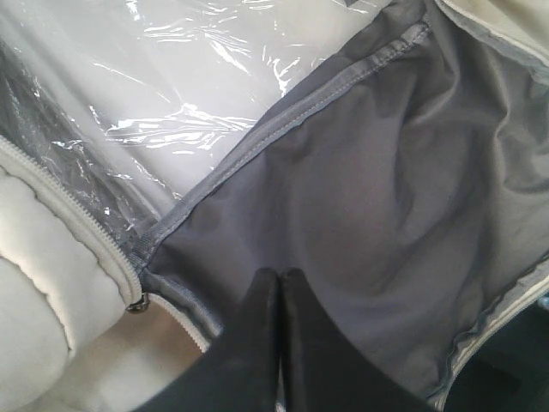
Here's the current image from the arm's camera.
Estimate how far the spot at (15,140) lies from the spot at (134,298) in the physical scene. ~145 millimeters
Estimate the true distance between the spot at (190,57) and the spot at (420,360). ~252 millimeters
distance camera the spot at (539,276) ~292 millimeters
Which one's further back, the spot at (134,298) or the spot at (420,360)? the spot at (420,360)
